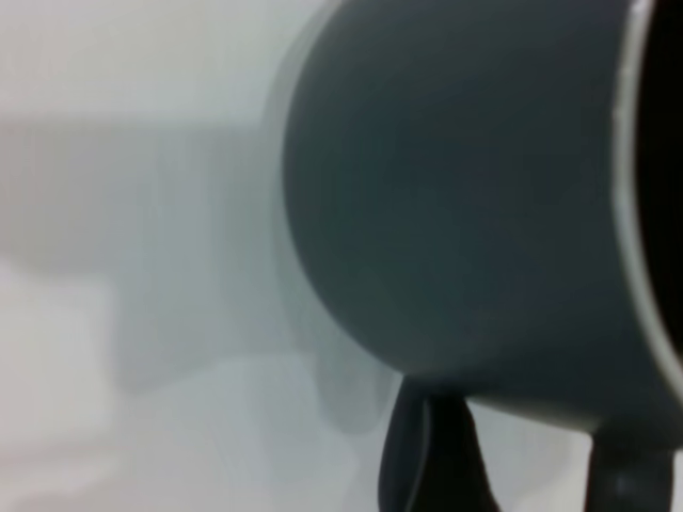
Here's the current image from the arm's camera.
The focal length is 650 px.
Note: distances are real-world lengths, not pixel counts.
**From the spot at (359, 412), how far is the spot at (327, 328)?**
2.5 cm

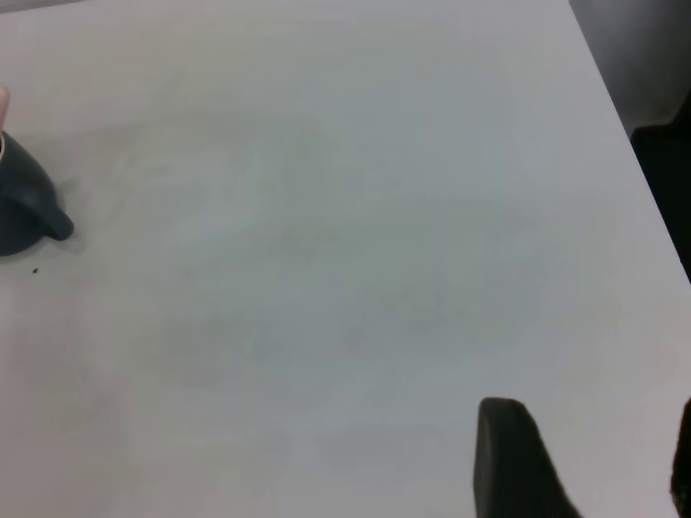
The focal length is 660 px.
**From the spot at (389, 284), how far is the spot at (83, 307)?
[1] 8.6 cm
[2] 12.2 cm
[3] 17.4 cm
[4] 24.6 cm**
4

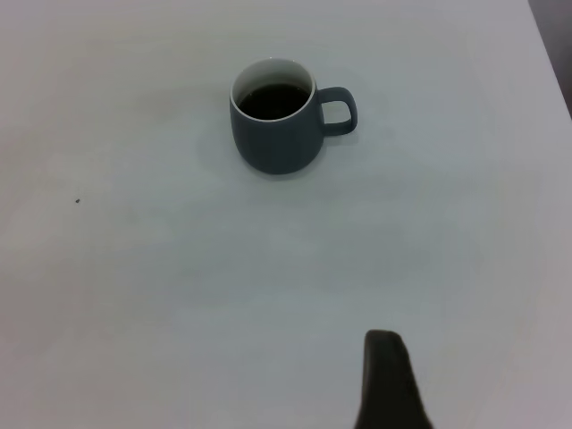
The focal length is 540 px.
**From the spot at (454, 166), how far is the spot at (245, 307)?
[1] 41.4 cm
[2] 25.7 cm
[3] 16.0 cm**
2

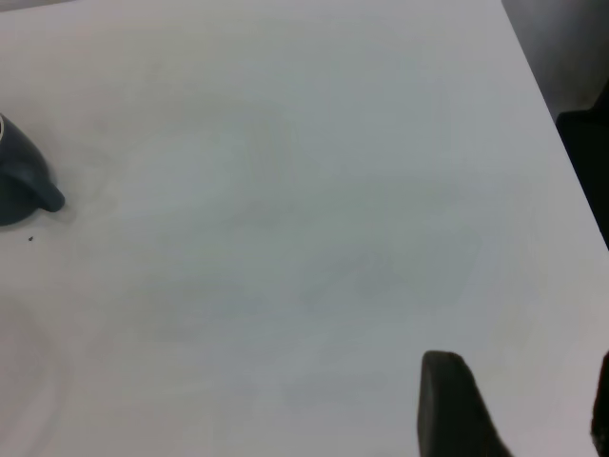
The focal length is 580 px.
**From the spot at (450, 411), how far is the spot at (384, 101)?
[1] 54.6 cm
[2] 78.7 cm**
1

